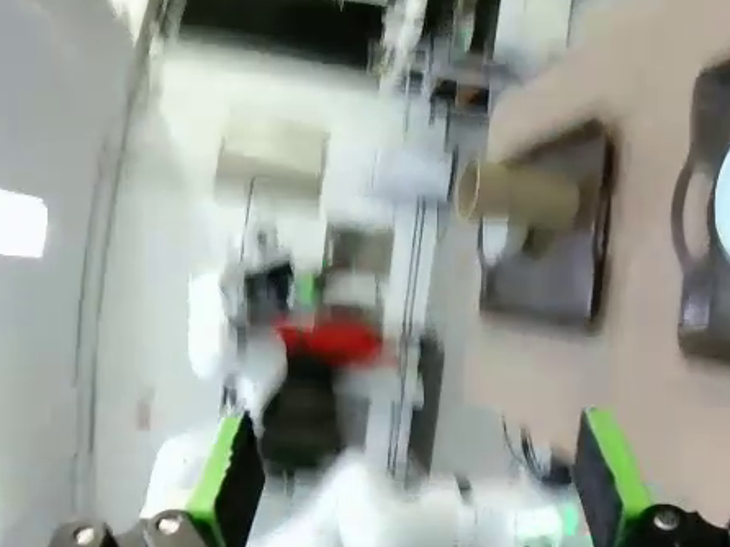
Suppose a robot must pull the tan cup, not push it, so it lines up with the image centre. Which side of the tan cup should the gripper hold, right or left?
left

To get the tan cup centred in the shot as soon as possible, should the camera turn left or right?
right

